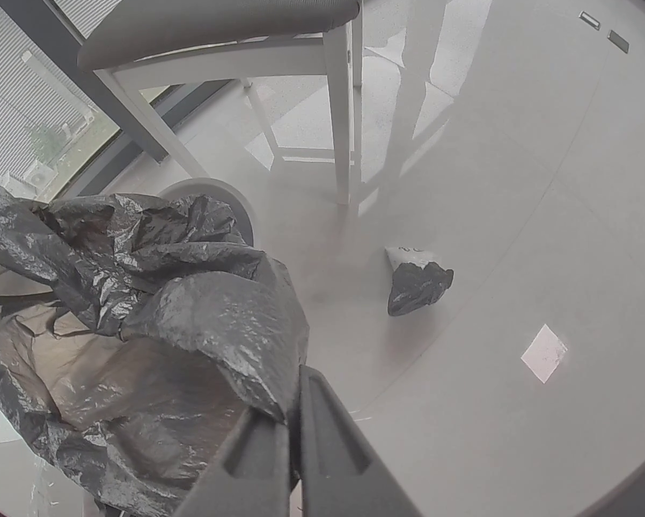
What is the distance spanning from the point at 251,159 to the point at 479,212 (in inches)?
22.05

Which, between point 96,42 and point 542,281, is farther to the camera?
point 542,281

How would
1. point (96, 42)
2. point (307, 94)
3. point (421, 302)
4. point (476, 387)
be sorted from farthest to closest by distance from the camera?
point (307, 94)
point (476, 387)
point (421, 302)
point (96, 42)

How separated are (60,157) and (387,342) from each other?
98.5 centimetres

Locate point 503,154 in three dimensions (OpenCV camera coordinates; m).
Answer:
(0.459, -0.245, 0.604)

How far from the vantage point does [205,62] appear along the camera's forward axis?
255 millimetres

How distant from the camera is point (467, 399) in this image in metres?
0.493

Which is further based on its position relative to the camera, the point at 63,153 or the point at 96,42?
the point at 63,153

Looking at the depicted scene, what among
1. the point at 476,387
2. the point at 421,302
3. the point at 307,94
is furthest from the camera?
the point at 307,94

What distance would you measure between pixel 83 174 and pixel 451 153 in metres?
1.028

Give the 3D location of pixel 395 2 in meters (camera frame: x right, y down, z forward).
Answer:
(0.308, -0.952, 0.790)

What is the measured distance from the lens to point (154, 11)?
0.676 ft

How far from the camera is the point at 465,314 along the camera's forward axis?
53.2 centimetres

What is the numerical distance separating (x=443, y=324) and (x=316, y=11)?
1.783 feet

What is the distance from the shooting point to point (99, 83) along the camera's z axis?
401 mm

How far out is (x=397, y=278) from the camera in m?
0.441

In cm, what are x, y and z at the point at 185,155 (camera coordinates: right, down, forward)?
(-28.5, -21.2, 51.0)

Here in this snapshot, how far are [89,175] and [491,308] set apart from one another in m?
1.088

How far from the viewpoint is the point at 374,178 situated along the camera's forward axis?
0.618 metres

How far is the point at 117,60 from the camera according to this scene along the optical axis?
21.9 cm

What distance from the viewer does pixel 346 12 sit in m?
0.187

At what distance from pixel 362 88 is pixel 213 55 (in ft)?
1.830

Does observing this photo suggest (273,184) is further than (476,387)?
Yes
